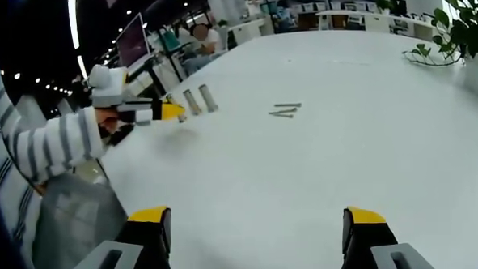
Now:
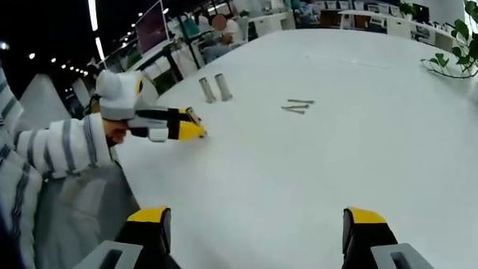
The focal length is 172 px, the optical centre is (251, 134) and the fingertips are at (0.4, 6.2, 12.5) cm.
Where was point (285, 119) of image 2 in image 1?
[274, 125]
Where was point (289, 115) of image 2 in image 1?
[277, 120]
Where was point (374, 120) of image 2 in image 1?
[363, 116]
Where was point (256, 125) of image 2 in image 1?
[245, 133]
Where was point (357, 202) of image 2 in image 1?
[355, 203]
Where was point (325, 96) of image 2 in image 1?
[311, 97]
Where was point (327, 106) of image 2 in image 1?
[314, 107]
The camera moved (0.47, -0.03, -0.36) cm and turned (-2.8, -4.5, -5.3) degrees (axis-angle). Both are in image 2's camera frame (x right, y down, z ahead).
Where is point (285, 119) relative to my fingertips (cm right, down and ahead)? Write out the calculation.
Match in image 1: (274, 125)
Lens distortion: small
Without the rotation = (274, 125) rotated by (2.8, 4.5, 5.3) degrees = (289, 119)
Disparity in x = 289 - 285 = 4 px, too small to triangulate
Estimated depth ≈ 28.6 cm
Right of the camera ≈ 5.8 cm
Down from the camera ≈ -2.6 cm
From the fingertips = (right, down, depth) - fingertips = (5.8, -2.6, 28.6) - (0.4, 6.2, 12.5) = (5.4, -8.8, 16.1) cm
Is that point where the fingertips would close? no
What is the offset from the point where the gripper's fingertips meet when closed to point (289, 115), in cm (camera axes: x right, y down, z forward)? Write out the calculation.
Match in image 1: (277, 120)
Lens distortion: small
Without the rotation = (277, 120) rotated by (2.8, 4.5, 5.3) degrees = (293, 114)
Disparity in x = 293 - 289 = 4 px, too small to triangulate
Estimated depth ≈ 29.2 cm
Right of the camera ≈ 6.5 cm
Down from the camera ≈ -3.4 cm
From the fingertips = (right, down, depth) - fingertips = (6.5, -3.4, 29.2) - (0.4, 6.2, 12.5) = (6.1, -9.6, 16.7) cm
Is that point where the fingertips would close? no
